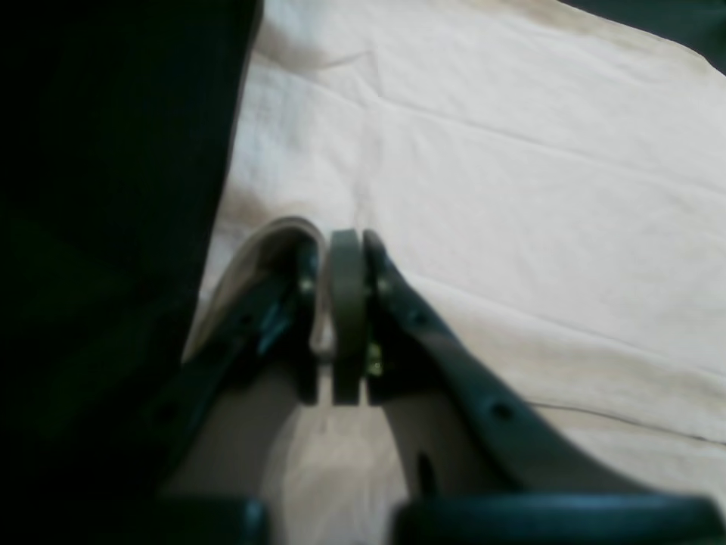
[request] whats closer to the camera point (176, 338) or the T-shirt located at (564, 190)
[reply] In the comparison between point (176, 338) and the T-shirt located at (564, 190), the closer to the camera is point (176, 338).
